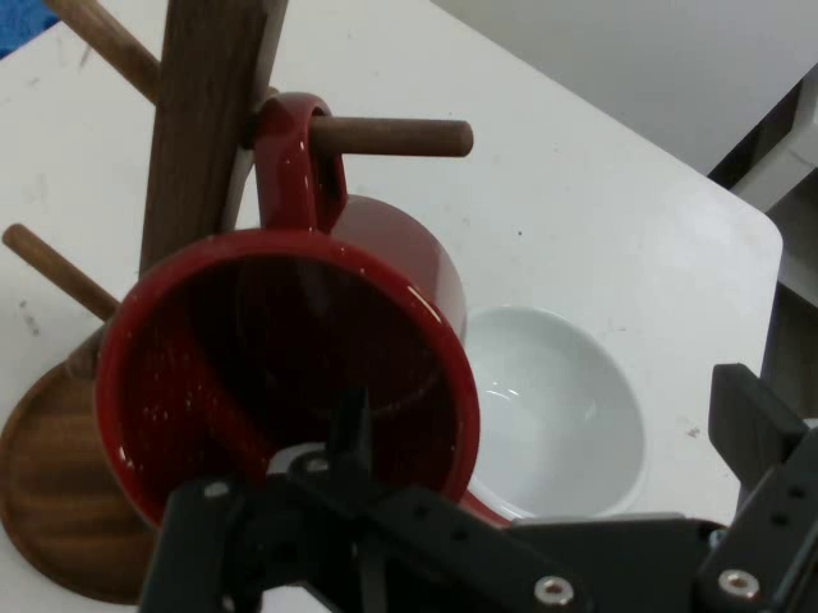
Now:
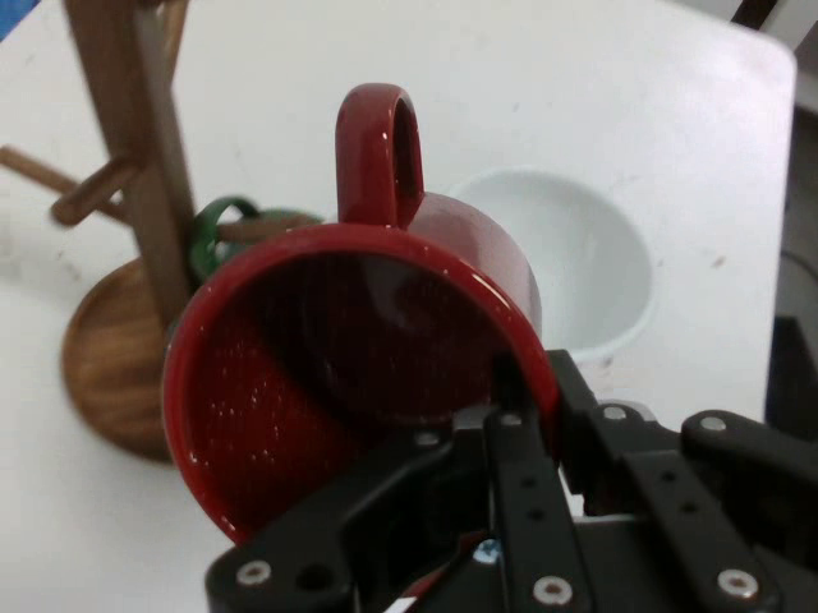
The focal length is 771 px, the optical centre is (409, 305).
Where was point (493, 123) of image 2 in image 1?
[495, 248]
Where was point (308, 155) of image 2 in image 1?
hidden
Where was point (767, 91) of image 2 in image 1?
[753, 268]
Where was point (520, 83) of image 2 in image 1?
[526, 213]
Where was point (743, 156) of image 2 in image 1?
[725, 329]
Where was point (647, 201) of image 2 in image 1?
[632, 358]
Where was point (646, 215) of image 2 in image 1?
[630, 373]
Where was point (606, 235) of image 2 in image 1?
[599, 395]
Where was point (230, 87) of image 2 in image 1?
hidden
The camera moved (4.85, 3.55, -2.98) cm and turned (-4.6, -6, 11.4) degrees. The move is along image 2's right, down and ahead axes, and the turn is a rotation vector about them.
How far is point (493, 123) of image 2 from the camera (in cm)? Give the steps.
In image 1: (495, 248)
Lens distortion: small
With the camera's turn undone = (495, 248) rotated by (4.6, 6, -11.4) degrees = (559, 160)
Disparity in x = 559 − 493 = 66 px
Pixels from centre = 559 − 409 = 150 px
Depth = (focal length × move right − pixels from centre × move ahead) ÷ disparity = (771 × 4.85 − 150 × (-2.98)) ÷ 66 = (3739.35 − (-447)) ÷ 66 = 4186.35 ÷ 66 = 63.4 cm
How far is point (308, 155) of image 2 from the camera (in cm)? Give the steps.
In image 1: hidden, so can't triangulate
Depth by eye ≈ 57.8 cm
